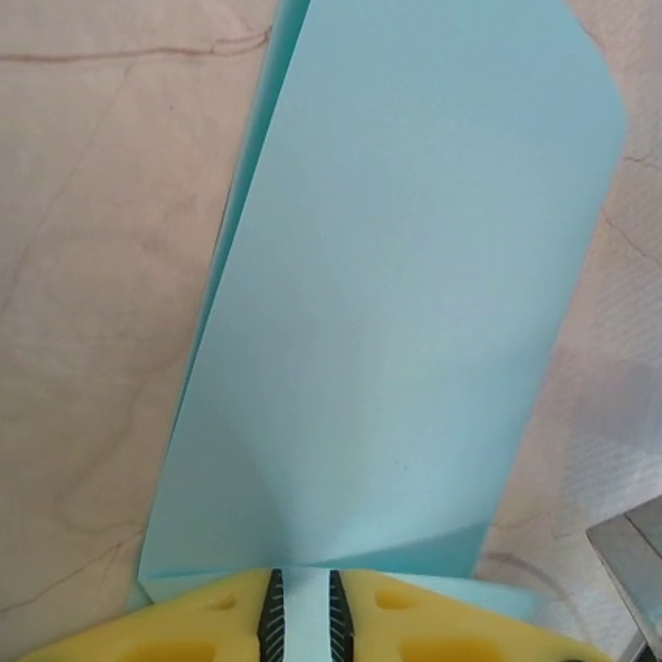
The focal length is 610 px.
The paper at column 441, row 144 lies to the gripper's right.
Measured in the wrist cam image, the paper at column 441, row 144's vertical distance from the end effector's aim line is 6.2 centimeters up.
